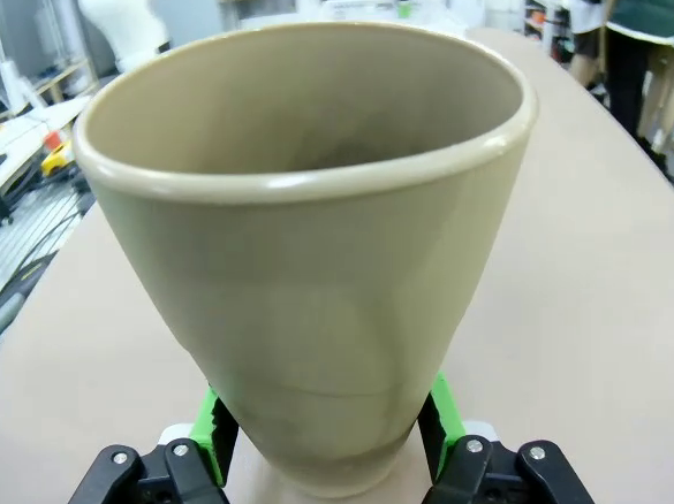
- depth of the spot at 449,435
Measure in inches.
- about 4.3 inches
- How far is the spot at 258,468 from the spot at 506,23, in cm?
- about 411.2 centimeters
